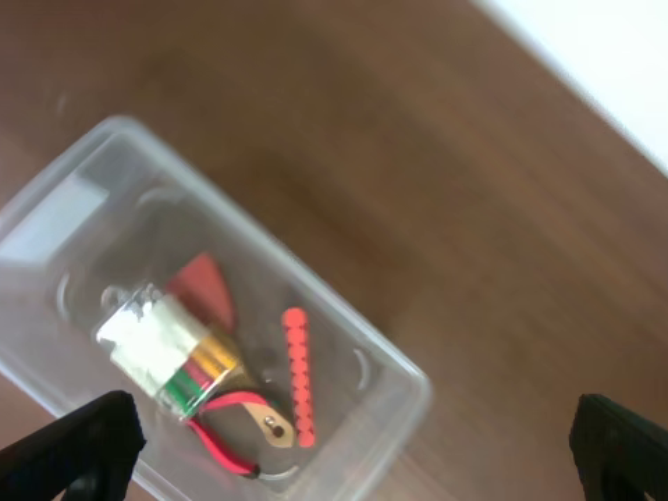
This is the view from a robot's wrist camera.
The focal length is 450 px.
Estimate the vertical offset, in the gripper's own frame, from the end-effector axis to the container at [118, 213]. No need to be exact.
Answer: Down: 3 in.
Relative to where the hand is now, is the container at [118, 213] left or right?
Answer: Left.
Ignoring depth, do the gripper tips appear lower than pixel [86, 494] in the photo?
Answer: No.
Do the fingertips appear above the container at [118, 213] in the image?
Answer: No.
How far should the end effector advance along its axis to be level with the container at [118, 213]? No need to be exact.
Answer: 12 in.
